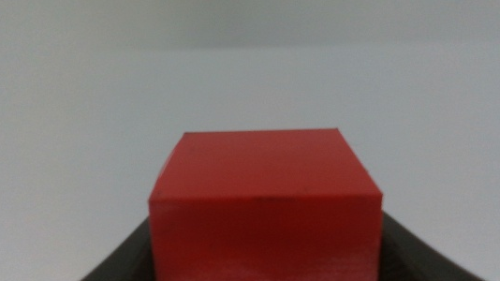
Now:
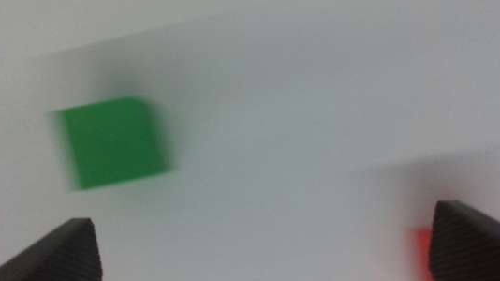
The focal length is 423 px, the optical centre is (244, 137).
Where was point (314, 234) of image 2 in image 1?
[453, 39]
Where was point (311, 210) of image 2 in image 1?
[460, 2]
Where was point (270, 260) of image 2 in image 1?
[378, 65]
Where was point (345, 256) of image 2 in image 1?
[486, 79]
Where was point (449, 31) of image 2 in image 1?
out of view
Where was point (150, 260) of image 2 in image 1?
[207, 31]
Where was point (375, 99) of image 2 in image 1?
out of view
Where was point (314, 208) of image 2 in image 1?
[465, 0]
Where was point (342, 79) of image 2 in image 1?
out of view
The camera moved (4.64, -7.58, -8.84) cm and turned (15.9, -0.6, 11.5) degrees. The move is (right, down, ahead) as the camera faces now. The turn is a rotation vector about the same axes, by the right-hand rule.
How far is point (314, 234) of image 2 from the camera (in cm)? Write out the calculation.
Match in image 1: (453, 39)
Lens distortion: small
Without the rotation = (453, 39) rotated by (-15.9, 0.6, -11.5) degrees = (439, 119)
Parallax in x = 439 - 314 = 125 px
Pixels from centre = 439 - 244 = 195 px
Depth = (focal length · move right - pixels from centre · move ahead) / parallax = (423 · 4.64 - 195 · (-8.84)) / 125 = (1962.72 - (-1723.8)) / 125 = 3686.52 / 125 = 29.5 cm
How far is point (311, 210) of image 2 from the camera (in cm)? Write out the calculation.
Match in image 1: (460, 2)
Lens distortion: small
Without the rotation = (460, 2) rotated by (-15.9, 0.6, -11.5) degrees = (434, 85)
Parallax in y = 85 - 210 = -125 px
Pixels from centre = 85 - 137 = -52 px
Depth = (focal length · move down - pixels from centre · move ahead) / parallax = (423 · (-7.58) - (-52) · (-8.84)) / (-125) = (-3206.34 - 459.68) / (-125) = -3666.02 / (-125) = 29.3 cm
